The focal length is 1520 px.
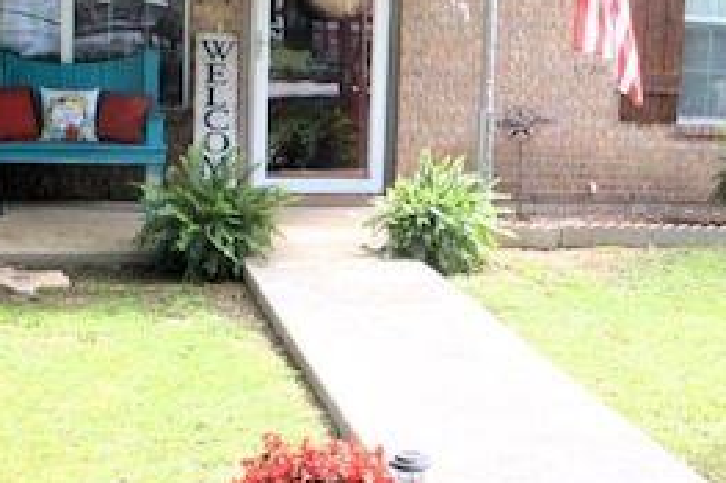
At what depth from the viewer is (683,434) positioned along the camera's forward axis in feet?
19.5

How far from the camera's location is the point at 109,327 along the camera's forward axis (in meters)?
7.63

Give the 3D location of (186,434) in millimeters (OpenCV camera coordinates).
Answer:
(-655, 725, 5814)

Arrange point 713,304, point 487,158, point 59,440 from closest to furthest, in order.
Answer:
point 59,440
point 713,304
point 487,158

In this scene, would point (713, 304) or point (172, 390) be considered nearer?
point (172, 390)

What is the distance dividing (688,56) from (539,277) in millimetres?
3378

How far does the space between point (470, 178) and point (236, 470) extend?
453 centimetres

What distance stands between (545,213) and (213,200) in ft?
10.8

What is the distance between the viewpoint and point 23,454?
18.3 ft

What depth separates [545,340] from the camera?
7.54 meters

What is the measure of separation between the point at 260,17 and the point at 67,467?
20.0 ft

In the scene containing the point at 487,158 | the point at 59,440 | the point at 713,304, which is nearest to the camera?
the point at 59,440

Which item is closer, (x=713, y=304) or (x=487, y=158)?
(x=713, y=304)

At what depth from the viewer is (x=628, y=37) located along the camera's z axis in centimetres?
862

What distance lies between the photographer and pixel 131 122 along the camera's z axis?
33.8ft

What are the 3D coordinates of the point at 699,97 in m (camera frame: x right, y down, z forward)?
(2.66, -1.14, 11.84)

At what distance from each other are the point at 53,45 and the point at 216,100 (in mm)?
1172

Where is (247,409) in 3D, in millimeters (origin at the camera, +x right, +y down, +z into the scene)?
(-458, 674, 6176)

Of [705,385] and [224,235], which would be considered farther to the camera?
[224,235]

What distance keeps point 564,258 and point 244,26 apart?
116 inches

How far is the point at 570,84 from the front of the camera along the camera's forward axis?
11415 mm

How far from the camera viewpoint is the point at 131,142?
10262mm

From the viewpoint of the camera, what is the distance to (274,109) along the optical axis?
1122 cm
